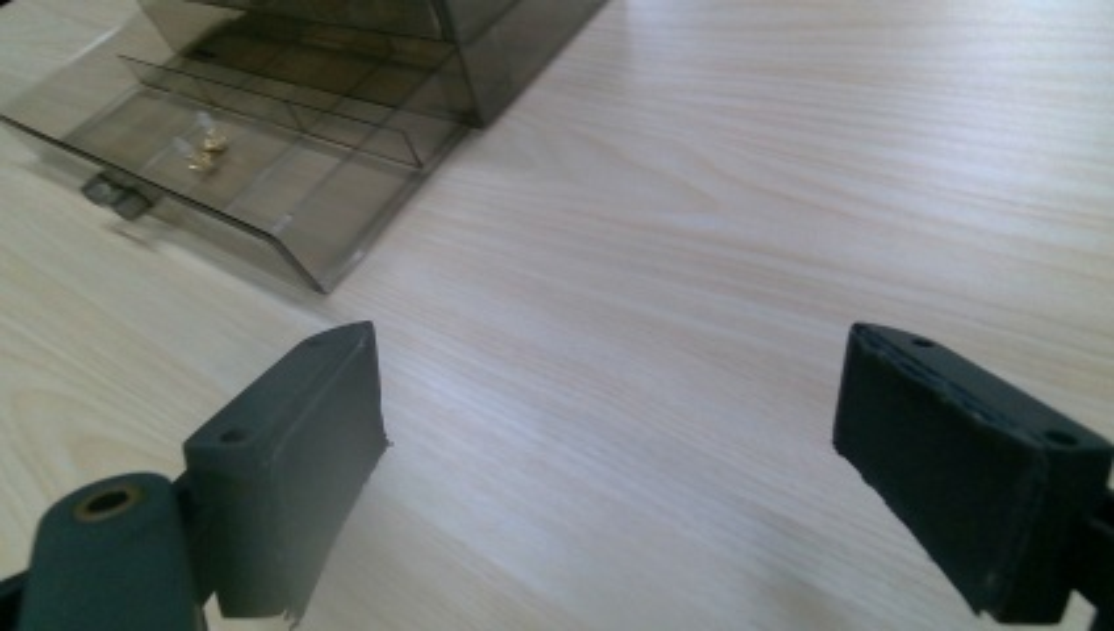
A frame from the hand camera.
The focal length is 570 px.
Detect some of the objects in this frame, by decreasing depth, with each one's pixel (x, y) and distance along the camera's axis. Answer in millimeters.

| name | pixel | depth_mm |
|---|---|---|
| small gold earring | [211, 143] | 270 |
| small gold earring | [198, 161] | 263 |

